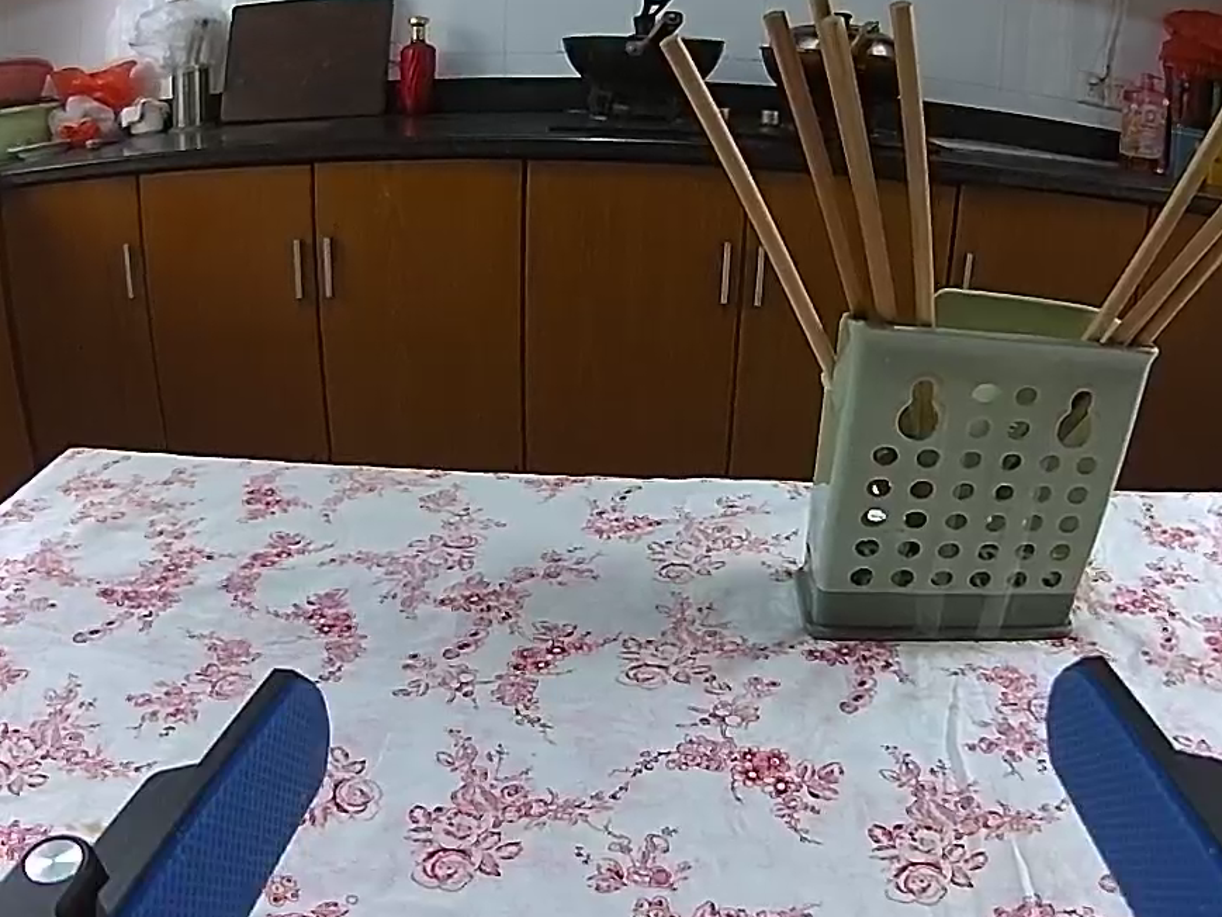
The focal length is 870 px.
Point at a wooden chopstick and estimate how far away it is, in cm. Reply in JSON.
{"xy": [719, 128], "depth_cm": 27.2}
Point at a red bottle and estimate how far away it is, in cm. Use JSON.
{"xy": [414, 71], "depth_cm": 173.5}
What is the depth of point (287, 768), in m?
0.095
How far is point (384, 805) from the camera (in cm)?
25.3
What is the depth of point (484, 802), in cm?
26.0
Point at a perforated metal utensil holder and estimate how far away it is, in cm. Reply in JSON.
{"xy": [976, 439], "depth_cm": 32.7}
